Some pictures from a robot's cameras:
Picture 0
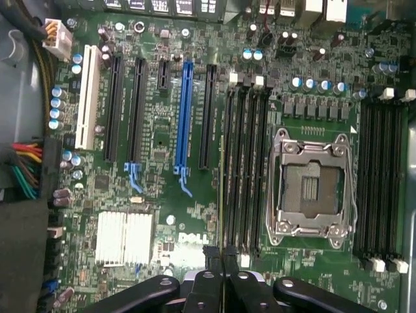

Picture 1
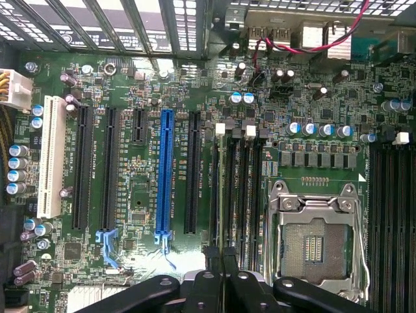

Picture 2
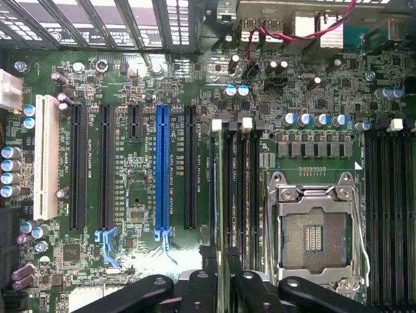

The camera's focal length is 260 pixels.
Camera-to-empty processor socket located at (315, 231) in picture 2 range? That's 0.197 m.
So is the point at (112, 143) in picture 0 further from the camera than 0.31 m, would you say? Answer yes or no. No
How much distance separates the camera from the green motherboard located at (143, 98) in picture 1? The camera is 0.197 m from the green motherboard located at (143, 98) in picture 1.
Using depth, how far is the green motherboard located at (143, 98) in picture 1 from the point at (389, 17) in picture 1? Looks like 0.179 m.
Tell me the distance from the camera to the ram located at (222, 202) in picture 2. About 0.191 m from the camera.
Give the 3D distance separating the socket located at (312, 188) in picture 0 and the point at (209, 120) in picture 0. approx 0.110 m
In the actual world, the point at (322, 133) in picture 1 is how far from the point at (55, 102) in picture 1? It's about 0.198 m.
